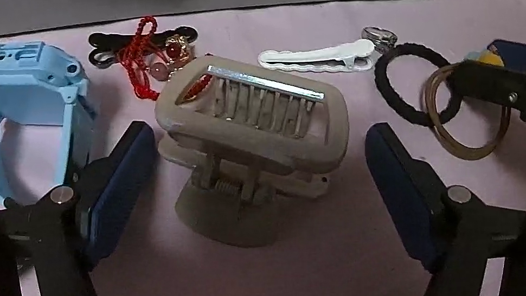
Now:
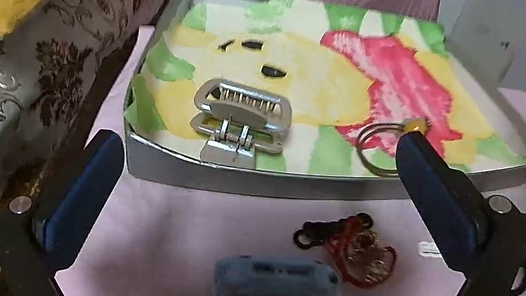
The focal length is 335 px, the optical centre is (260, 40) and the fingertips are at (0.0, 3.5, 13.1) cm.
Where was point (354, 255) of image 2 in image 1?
[154, 66]
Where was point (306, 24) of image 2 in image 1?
out of view
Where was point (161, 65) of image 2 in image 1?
out of view
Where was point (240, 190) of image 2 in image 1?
[55, 21]
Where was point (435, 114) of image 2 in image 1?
out of view
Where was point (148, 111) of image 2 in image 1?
out of view
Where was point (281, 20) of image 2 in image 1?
out of view
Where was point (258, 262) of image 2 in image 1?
out of view
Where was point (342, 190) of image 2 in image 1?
out of view
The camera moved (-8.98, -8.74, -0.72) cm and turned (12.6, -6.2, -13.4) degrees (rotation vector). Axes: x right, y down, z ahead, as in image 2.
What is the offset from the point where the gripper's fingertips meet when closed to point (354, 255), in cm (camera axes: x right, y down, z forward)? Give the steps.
In image 1: (154, 66)
Lens distortion: too large to triangulate
Estimated depth ≈ 15.3 cm
Right of the camera ≈ 5.3 cm
Down from the camera ≈ 12.0 cm
From the fingertips = (right, down, depth) - fingertips = (5.3, 12.0, 15.3) - (0.0, 3.5, 13.1) = (5.3, 8.5, 2.2) cm
Is that point where the fingertips would close? no
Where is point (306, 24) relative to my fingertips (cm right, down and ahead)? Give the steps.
In image 1: out of view, so can't triangulate
Estimated depth ≈ 38.2 cm
Right of the camera = (x - centre x) × depth / focal length = (306 - 260) × 38.2 / 335 = 5.2 cm
Down from the camera = (y - centre y) × depth / focal length = (24 - 40) × 38.2 / 335 = -1.8 cm
From the fingertips = (right, down, depth) - fingertips = (5.2, -1.8, 38.2) - (0.0, 3.5, 13.1) = (5.2, -5.3, 25.1) cm
Is that point where the fingertips would close? no
